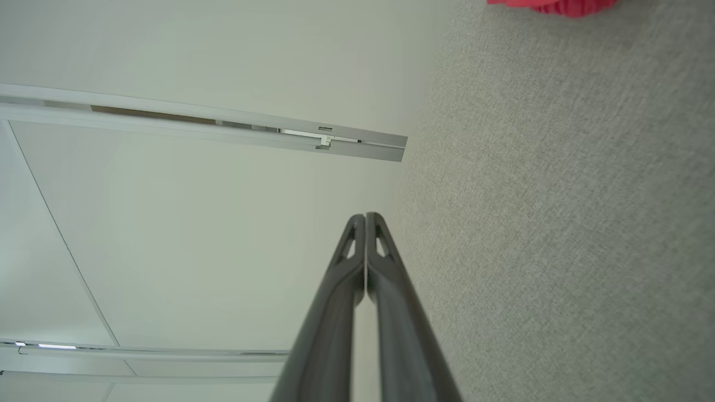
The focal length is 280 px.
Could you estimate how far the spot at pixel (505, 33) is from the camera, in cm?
20.9 cm or so.

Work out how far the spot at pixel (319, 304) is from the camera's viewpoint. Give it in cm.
6.8 cm, roughly.

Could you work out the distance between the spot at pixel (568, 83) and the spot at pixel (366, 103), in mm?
Close to 577 mm.

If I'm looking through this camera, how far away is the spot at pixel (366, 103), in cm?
I'd say 69.4 cm.

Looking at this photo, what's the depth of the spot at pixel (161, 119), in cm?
About 66.5 cm.

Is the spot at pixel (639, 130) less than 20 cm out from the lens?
yes

